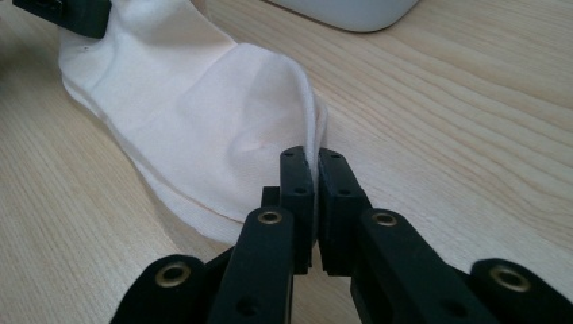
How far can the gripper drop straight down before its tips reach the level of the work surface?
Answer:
1.9 centimetres
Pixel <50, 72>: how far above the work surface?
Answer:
0.0 centimetres
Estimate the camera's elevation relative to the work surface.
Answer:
11.8 centimetres
